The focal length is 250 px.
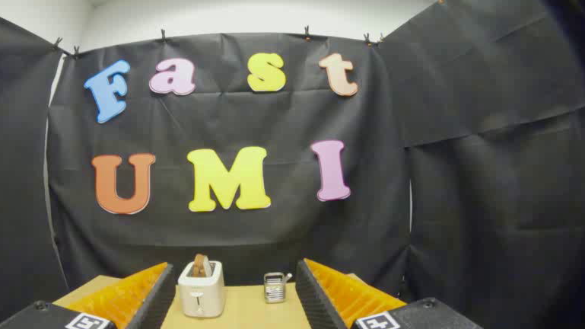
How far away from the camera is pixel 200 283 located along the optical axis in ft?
2.003

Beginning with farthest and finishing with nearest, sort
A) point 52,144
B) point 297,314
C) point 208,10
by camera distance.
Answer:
point 208,10
point 52,144
point 297,314

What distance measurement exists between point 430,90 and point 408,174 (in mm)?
500

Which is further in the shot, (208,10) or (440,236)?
(208,10)

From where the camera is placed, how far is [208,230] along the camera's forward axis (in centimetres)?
96.9

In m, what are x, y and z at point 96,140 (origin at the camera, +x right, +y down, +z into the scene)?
(-0.919, -0.140, 0.920)

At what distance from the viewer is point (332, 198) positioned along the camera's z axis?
1.113 meters

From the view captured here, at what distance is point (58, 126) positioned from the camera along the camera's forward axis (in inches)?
32.24

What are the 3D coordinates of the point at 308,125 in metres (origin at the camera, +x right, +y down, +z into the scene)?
(0.079, -0.207, 1.148)

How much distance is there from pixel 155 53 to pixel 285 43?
2.308ft

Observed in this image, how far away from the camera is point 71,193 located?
82.2 centimetres

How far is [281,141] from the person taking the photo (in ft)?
3.642

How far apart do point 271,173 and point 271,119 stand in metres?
0.284

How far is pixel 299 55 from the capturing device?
1213 mm

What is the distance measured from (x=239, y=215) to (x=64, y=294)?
1045 millimetres

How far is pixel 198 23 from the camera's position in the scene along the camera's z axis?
1.314m

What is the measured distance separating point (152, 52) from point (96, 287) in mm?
1341

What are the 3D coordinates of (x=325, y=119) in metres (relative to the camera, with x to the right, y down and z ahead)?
(0.163, -0.242, 1.180)

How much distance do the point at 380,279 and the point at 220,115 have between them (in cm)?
124.3

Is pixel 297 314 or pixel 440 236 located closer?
pixel 297 314

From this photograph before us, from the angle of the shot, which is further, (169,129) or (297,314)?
(169,129)

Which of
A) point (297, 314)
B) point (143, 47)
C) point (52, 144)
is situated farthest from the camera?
point (143, 47)

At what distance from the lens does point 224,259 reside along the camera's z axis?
3.155ft
